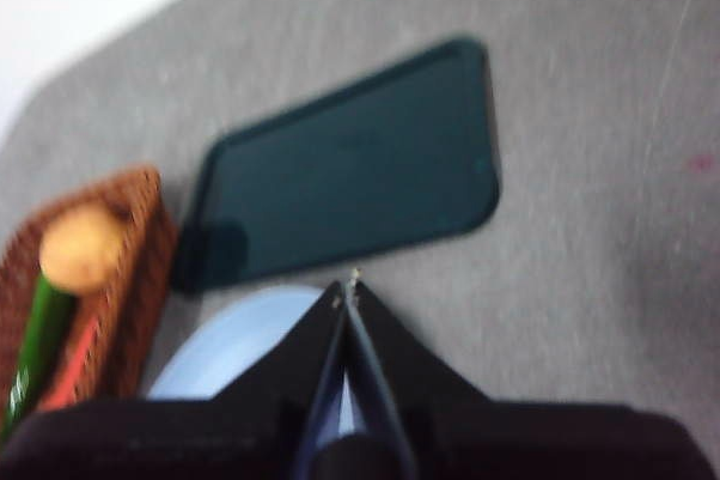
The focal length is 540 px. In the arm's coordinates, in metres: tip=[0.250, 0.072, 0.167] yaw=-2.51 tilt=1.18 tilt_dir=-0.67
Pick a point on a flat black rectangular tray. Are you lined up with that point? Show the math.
Flat black rectangular tray: pixel (349, 168)
Where the gripper would land, going straight down: below the image
Offset right in the image ~ -0.083 m
Offset up in the image ~ 0.203 m
Image right, in the arm's axes = (cos(yaw), sin(yaw)) = (cos(-2.51), sin(-2.51)) = (-0.807, -0.590)
Image up, in the arm's axes = (-sin(yaw), cos(yaw)) = (0.590, -0.807)
Move = offset right * image right + offset up * image up = -0.083 * (-0.807, -0.590) + 0.203 * (0.590, -0.807) = (0.187, -0.115) m
New position = tip + move = (0.250, 0.072) + (0.187, -0.115) = (0.437, -0.043) m
Length of the move = sqrt(0.187**2 + (-0.115)**2) = 0.220 m
Lined up (within 0.02 m)? 0.220 >= 0.02, so no
